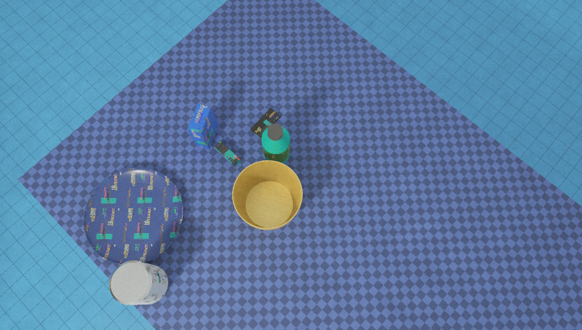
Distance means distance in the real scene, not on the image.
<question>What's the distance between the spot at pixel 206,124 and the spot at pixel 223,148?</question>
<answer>approximately 0.074 m</answer>
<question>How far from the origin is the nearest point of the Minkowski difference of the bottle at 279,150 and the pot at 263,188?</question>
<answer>approximately 0.019 m</answer>
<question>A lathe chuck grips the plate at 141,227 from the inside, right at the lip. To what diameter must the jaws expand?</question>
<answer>approximately 0.197 m</answer>
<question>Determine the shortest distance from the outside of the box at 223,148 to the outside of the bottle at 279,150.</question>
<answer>approximately 0.051 m</answer>
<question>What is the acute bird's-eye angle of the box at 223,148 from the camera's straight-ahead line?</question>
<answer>approximately 49°</answer>
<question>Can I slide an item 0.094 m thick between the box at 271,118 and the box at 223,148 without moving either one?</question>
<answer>nope</answer>
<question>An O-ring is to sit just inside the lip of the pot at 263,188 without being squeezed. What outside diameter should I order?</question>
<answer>approximately 0.129 m</answer>
